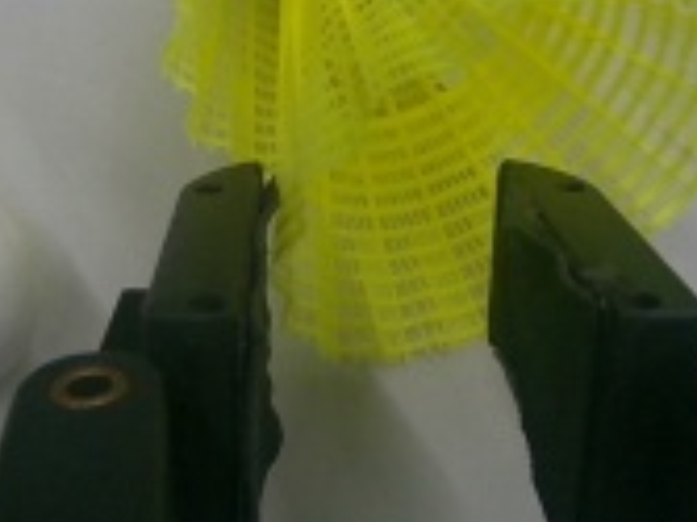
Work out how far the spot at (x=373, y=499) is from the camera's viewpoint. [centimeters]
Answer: 12 centimeters.
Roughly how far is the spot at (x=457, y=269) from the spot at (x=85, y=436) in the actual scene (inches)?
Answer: 3 inches.
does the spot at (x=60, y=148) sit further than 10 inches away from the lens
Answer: No.
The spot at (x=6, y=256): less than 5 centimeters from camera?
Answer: No.
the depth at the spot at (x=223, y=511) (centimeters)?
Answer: 7 centimeters.
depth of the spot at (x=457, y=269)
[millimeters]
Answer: 132 millimeters.
